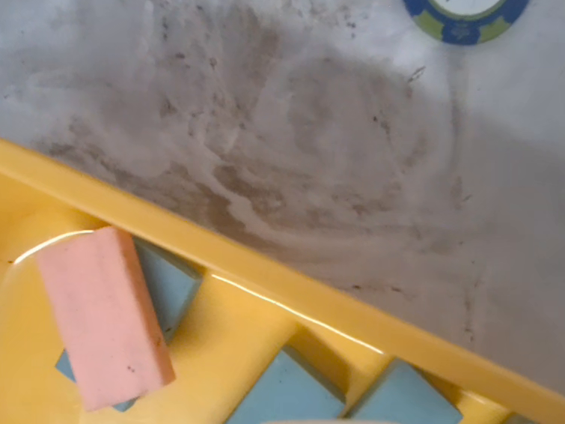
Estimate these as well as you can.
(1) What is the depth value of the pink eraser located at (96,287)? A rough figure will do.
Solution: 5 inches
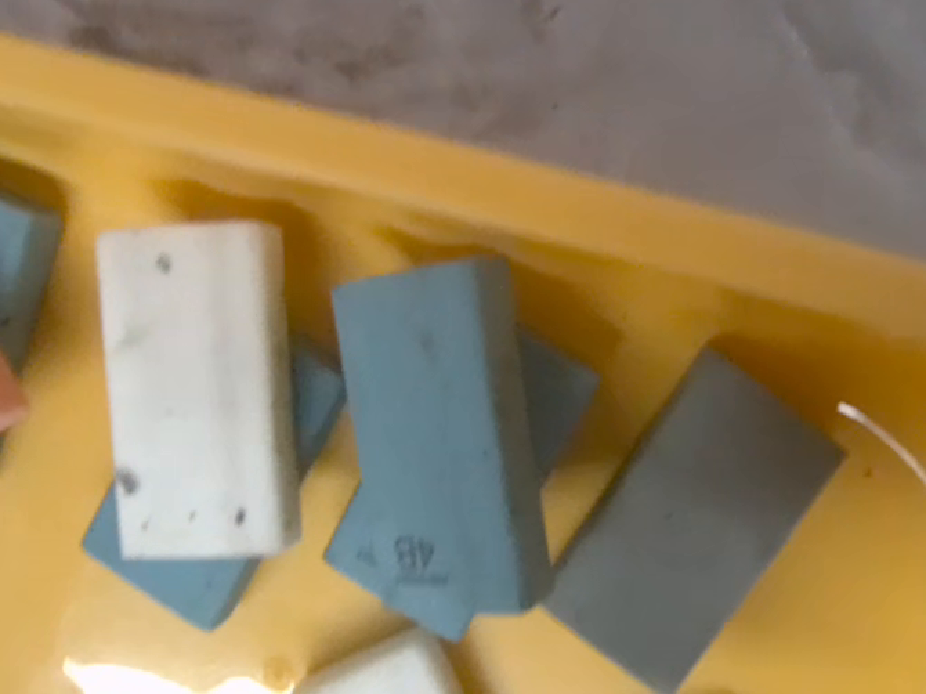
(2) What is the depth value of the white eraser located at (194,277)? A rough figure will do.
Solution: 5 inches
